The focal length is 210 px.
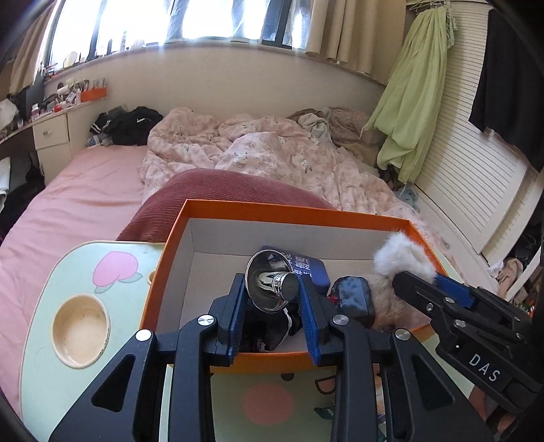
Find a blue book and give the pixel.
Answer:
(308,267)

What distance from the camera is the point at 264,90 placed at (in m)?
1.084

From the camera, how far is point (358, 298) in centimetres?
13.1

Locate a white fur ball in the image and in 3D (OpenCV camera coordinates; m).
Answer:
(401, 255), at (0.093, 0.017, 0.131)

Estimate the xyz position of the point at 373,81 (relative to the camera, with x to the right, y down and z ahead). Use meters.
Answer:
(0.689, -1.014, 1.038)

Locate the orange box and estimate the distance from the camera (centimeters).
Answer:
[170, 272], 14.2 centimeters

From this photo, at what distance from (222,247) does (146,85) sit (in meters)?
1.392

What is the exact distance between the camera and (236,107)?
113.2 centimetres

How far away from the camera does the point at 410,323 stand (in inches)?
5.11

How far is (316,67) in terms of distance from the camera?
3.275 feet

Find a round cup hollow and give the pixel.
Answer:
(81, 330)

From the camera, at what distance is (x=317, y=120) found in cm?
108.1

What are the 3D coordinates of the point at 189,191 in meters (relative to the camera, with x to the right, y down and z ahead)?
(-0.102, -0.050, 0.246)

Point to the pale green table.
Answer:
[44,296]

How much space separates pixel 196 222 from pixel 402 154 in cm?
102.9

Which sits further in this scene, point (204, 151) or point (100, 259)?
point (204, 151)

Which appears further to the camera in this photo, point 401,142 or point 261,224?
point 401,142

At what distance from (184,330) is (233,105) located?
1346 mm

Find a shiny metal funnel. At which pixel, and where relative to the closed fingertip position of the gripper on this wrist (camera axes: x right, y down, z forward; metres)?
(269, 284), offset (-0.001, -0.006, -0.017)

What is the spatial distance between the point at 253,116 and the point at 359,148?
665 millimetres

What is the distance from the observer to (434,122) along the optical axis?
70.3 centimetres

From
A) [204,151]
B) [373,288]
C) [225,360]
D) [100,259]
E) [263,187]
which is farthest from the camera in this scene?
[204,151]

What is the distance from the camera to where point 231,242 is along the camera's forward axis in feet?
0.679
